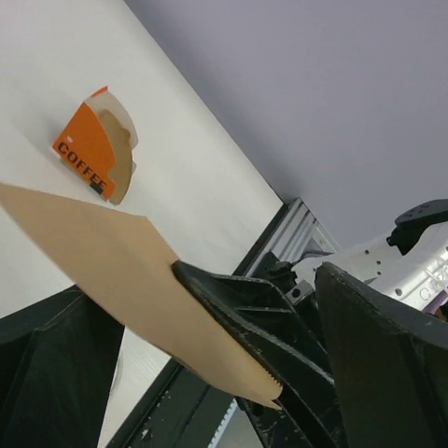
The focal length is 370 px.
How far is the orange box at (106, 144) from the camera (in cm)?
57.8
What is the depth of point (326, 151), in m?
0.854
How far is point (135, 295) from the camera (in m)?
0.135
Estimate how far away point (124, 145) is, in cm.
59.2
